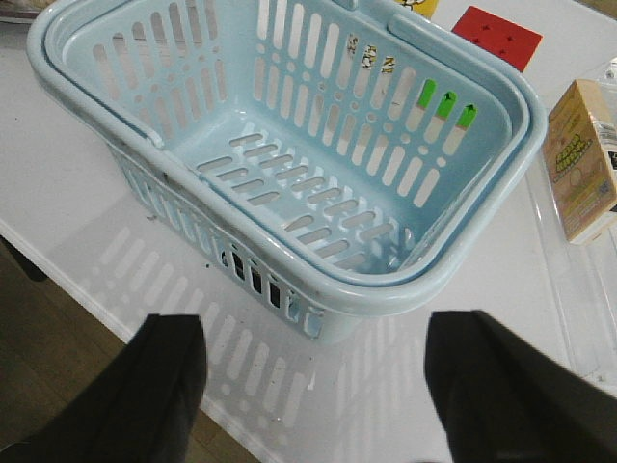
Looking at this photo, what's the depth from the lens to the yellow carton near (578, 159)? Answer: Somewhere near 48 centimeters.
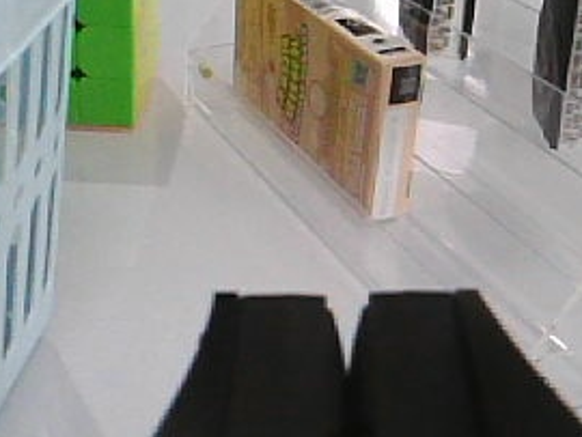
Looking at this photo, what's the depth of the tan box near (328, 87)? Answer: Somewhere near 51 centimeters.
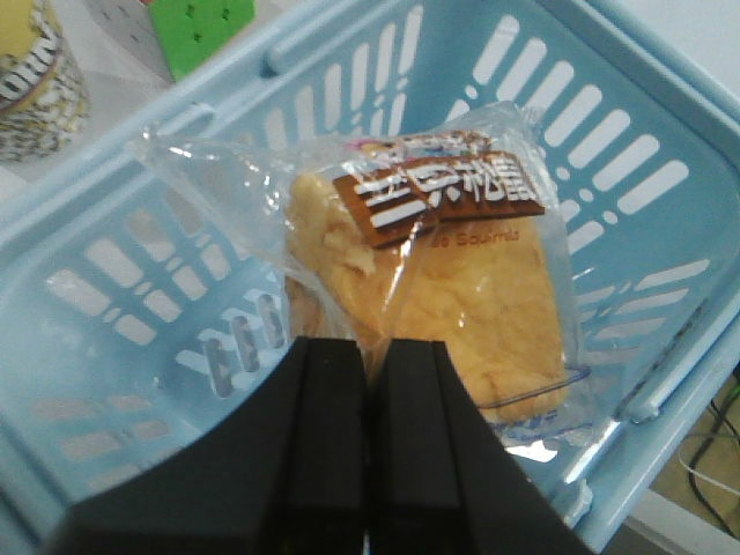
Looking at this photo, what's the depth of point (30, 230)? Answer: Somewhere near 21 centimeters.
